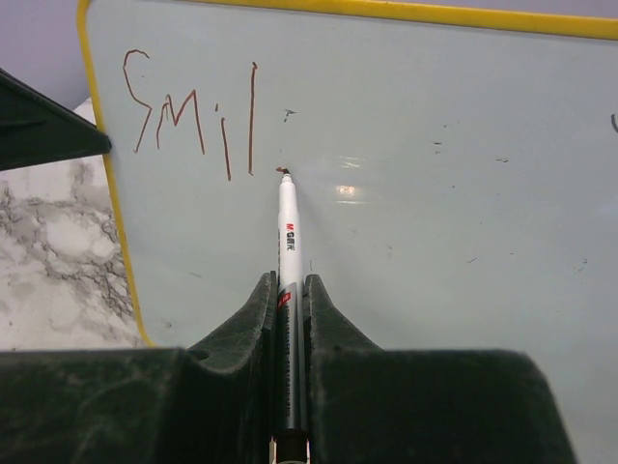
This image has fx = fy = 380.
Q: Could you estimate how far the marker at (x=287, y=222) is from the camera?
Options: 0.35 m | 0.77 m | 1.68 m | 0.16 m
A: 0.16 m
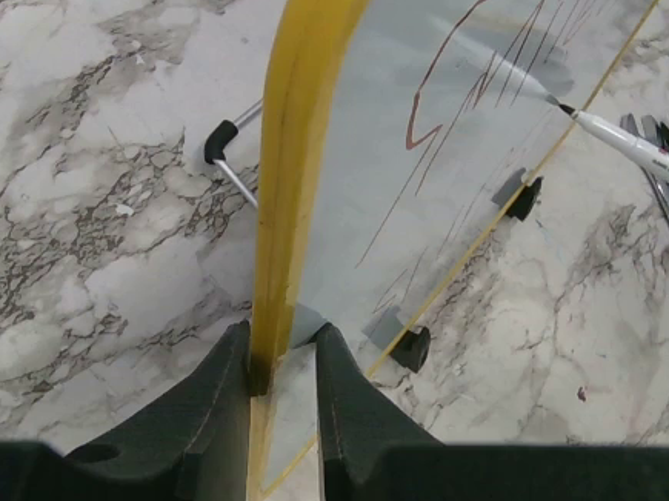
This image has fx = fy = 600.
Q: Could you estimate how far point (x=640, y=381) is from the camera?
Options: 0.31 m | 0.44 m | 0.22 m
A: 0.44 m
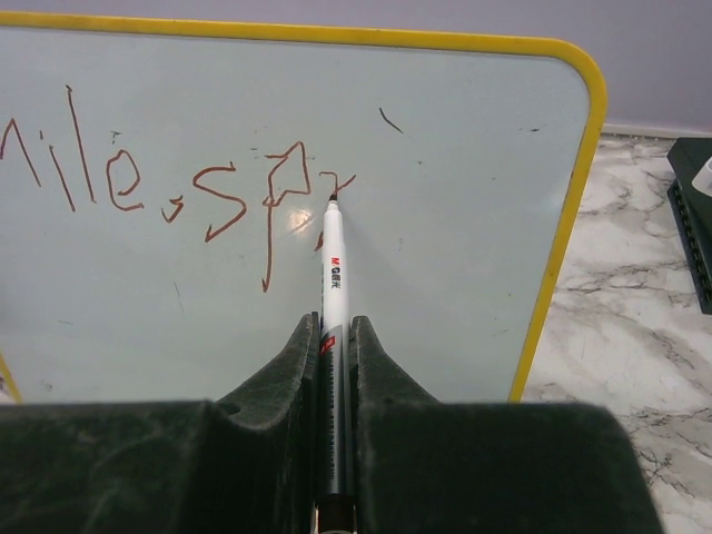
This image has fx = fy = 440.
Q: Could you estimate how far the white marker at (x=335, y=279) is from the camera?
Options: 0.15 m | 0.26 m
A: 0.15 m
